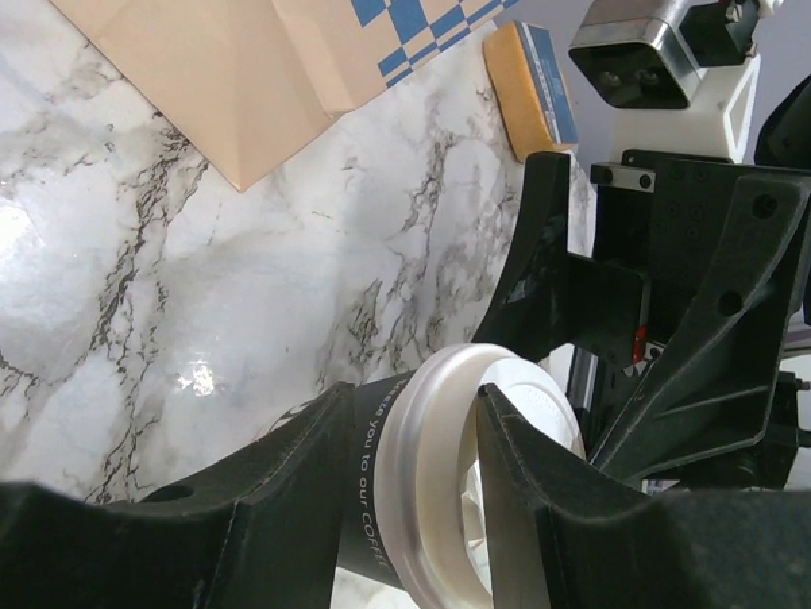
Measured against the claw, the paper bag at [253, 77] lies left.
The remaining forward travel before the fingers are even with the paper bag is 118 mm.
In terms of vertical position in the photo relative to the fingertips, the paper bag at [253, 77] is further up.
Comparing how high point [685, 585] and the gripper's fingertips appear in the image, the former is lower.
